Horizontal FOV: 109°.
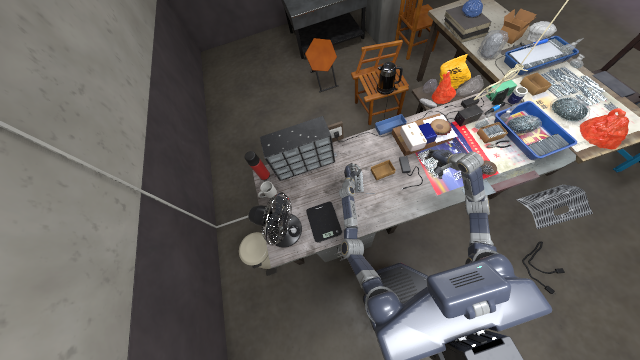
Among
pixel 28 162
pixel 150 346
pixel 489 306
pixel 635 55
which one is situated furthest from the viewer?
pixel 635 55

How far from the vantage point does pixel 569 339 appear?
1.558 meters

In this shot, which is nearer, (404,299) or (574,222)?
(404,299)

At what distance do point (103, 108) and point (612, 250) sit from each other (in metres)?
3.727

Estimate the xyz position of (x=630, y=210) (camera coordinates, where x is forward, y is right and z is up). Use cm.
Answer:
(185.0, 251.3, -24.7)

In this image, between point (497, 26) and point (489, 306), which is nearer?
point (489, 306)

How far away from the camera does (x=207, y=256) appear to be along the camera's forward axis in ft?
6.469

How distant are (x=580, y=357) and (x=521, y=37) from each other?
2.342 m

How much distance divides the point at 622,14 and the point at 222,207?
526.7 cm

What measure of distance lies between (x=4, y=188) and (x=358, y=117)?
2.541m

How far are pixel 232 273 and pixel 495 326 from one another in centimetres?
194.4

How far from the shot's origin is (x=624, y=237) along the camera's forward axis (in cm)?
177.4

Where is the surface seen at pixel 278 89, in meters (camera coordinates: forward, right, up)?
(3.050, -0.554, 1.207)

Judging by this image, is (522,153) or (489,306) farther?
(522,153)

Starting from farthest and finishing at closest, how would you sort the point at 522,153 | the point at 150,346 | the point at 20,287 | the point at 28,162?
1. the point at 522,153
2. the point at 150,346
3. the point at 28,162
4. the point at 20,287

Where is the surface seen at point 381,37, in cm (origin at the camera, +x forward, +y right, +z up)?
(303.6, 81.7, 189.3)

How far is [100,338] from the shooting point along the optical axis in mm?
993

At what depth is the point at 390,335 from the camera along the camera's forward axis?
72.0 cm

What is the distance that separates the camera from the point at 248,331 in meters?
1.844

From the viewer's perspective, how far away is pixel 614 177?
6.490 ft

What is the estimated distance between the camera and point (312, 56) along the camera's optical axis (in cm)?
266.0

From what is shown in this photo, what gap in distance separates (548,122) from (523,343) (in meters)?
1.497

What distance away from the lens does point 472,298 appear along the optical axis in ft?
1.874
